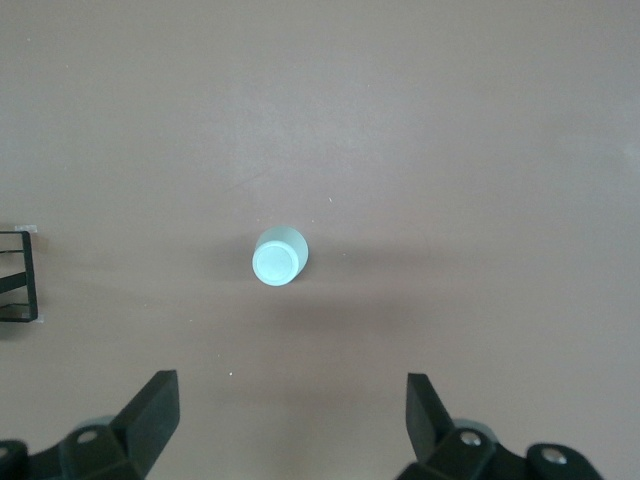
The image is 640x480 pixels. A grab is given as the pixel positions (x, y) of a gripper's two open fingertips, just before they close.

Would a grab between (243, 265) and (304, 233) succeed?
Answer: Yes

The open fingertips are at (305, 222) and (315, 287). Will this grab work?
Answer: No

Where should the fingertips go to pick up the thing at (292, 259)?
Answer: [[252, 241], [306, 269]]

